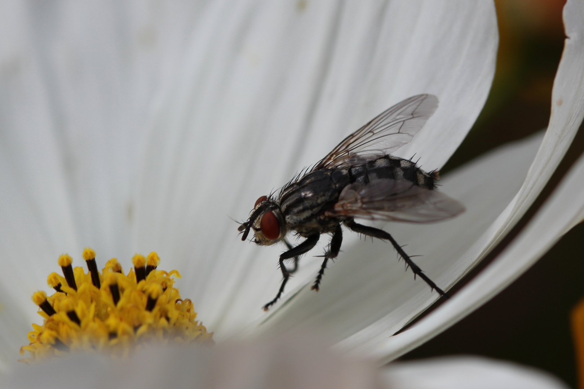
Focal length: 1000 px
The fly located at <355, 192> and the flower center located at <111, 310> sit about 0.015 m from each other.
Relative to the camera, the fly located at <355, 192> sits at a depth of 0.056 m.
